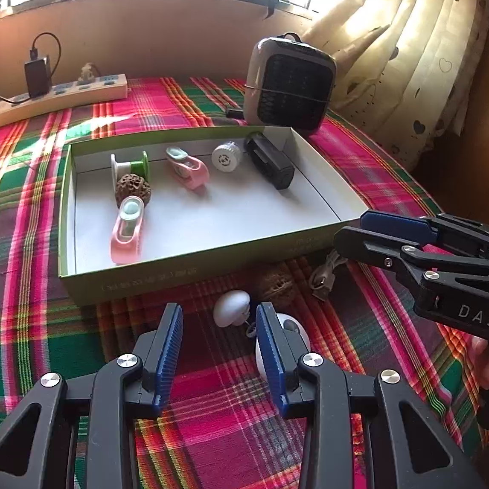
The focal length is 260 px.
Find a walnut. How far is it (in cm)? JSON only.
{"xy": [132, 187], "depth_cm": 18.7}
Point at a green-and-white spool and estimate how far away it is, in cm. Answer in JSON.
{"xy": [129, 164], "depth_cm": 20.4}
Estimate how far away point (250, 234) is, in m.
0.210
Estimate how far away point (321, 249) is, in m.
0.212
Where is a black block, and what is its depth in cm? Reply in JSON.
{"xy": [269, 159], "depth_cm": 24.3}
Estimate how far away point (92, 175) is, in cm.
22.5
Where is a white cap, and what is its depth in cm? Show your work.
Position in the image: (227, 157)
Endpoints: (216, 147), (236, 167)
Span in the image = √((236 - 216)² + (167 - 147)²) = 28 px
Physical span ≈ 2.7 cm
Distance = focal length · physical span / span in the image = 260 · 2.7 / 28 = 25.1 cm
